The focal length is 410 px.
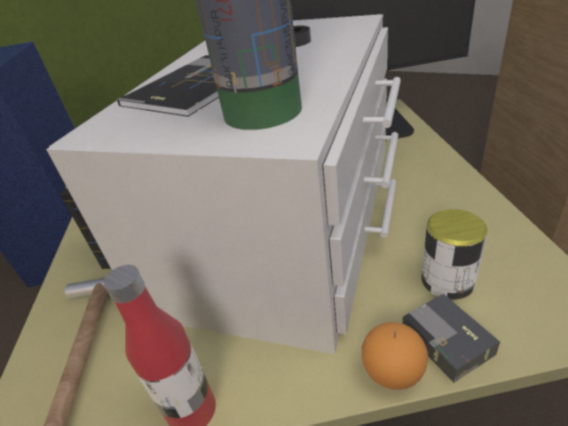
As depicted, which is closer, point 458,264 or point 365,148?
point 458,264

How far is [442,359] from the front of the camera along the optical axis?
478mm

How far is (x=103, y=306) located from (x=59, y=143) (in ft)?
0.935

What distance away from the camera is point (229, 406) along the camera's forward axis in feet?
1.603

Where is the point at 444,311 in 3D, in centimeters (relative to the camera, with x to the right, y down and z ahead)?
(20.6, 12.6, 52.3)

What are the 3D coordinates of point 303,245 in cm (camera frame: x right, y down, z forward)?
(2.0, 3.4, 42.1)

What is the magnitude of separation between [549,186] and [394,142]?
3.890 feet

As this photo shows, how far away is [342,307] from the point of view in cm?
49.8

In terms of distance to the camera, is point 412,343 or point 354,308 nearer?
point 412,343

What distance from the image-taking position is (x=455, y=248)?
509 mm

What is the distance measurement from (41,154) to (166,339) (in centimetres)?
165.8

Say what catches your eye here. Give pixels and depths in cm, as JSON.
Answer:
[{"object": "box", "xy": [452, 337], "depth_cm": 49.1}, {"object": "hammer", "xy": [78, 350], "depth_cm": 55.5}, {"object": "can", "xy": [453, 253], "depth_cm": 51.5}, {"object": "bottle", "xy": [161, 352], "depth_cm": 38.5}]

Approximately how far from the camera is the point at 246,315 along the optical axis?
20.91 inches

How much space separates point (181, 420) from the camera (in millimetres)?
448

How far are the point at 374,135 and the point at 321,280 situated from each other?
30.2cm

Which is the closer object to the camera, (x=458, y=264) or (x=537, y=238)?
(x=458, y=264)

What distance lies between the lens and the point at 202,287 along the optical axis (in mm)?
520

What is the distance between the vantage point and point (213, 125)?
44.1 centimetres
